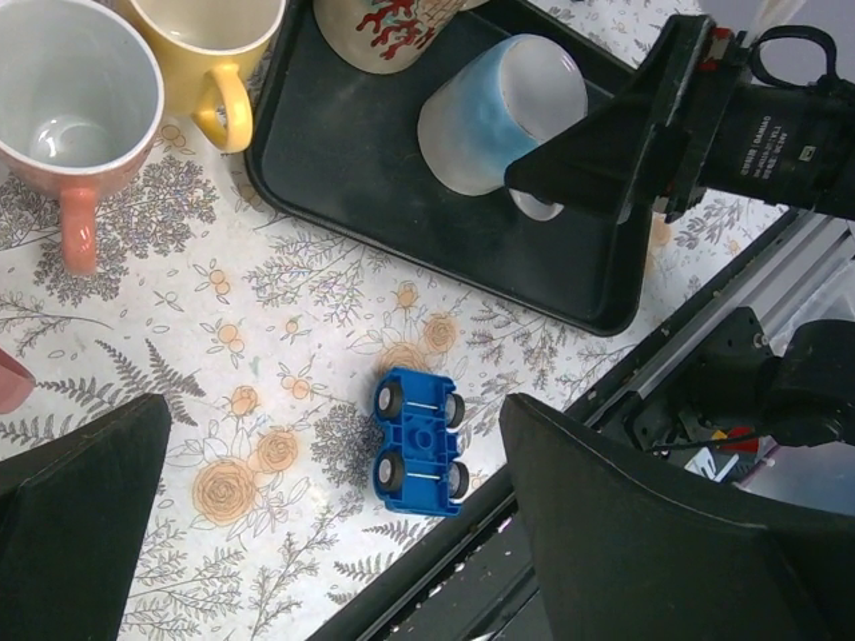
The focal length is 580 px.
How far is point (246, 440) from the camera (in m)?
0.367
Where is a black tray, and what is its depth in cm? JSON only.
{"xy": [337, 170], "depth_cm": 40.5}
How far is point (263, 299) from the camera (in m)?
0.379
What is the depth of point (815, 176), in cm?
28.2
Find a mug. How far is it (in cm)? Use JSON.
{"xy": [58, 67], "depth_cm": 28.8}
